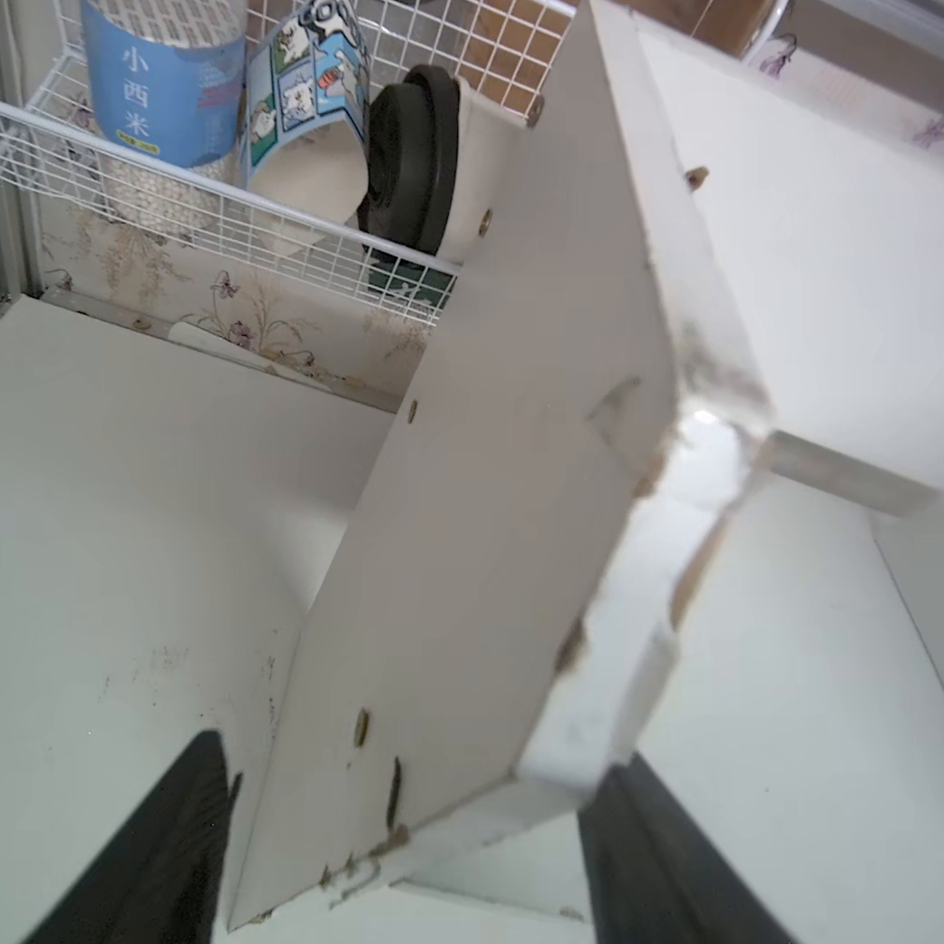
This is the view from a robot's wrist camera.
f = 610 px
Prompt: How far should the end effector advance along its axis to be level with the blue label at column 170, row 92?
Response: 192mm

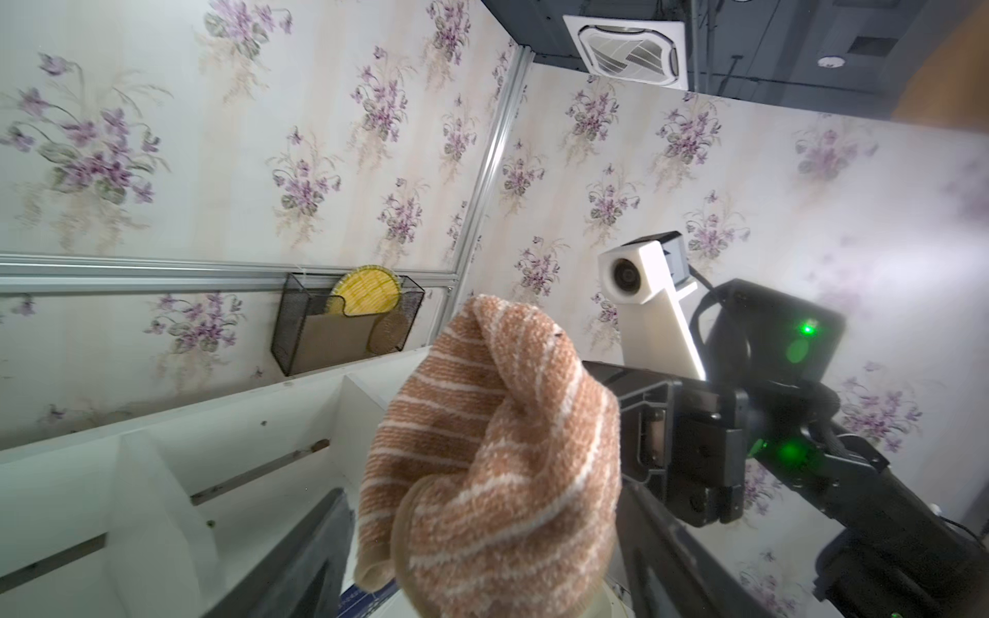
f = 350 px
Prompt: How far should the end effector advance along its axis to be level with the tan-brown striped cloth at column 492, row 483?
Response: 9mm

